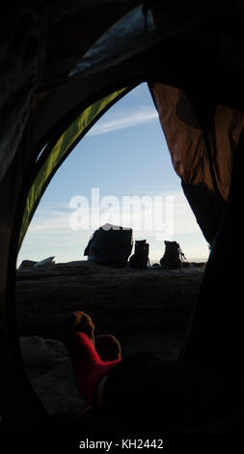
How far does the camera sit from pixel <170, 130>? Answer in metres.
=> 2.49 m
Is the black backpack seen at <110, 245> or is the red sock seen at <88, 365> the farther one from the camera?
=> the black backpack
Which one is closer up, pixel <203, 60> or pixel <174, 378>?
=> pixel <174, 378>
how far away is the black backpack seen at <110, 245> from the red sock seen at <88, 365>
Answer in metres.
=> 1.61 m
